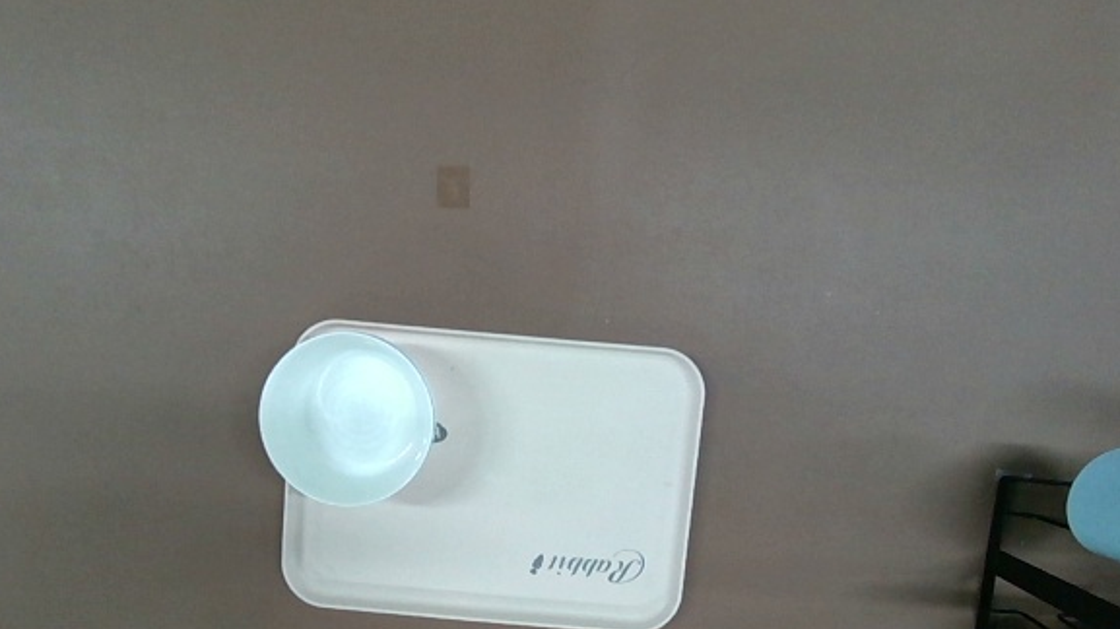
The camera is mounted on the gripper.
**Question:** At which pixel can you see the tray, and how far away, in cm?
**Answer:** column 523, row 494, 57.1 cm

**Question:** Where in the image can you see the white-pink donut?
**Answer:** not in this picture

